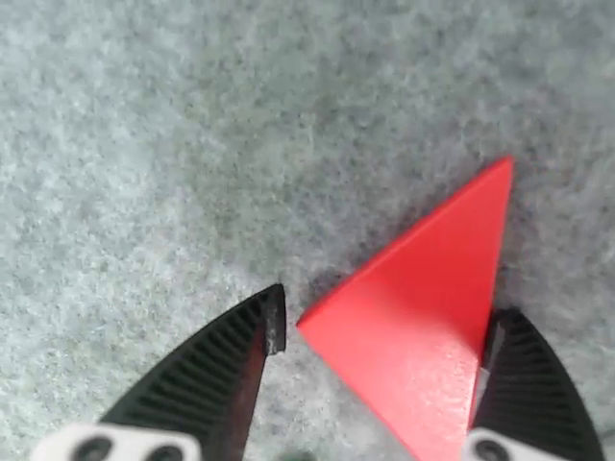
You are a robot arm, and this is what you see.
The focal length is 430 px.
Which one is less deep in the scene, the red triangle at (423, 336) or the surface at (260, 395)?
The red triangle at (423, 336).

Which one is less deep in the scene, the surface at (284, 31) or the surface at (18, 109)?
The surface at (284, 31).

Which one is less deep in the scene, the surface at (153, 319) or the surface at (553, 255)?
The surface at (553, 255).

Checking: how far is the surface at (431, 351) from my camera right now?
About 10.9cm.

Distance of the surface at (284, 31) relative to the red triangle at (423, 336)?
About 8.1cm.

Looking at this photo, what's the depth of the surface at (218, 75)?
About 10.8cm.

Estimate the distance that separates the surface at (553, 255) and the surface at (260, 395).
About 9.2cm.

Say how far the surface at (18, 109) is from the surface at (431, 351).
About 13.2cm.

